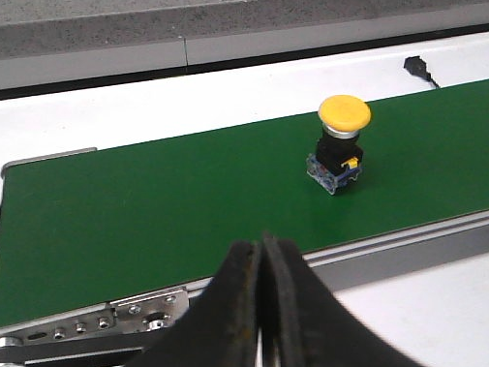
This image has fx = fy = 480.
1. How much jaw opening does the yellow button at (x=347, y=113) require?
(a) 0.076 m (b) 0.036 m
b
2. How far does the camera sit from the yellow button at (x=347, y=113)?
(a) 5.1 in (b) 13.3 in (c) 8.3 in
b
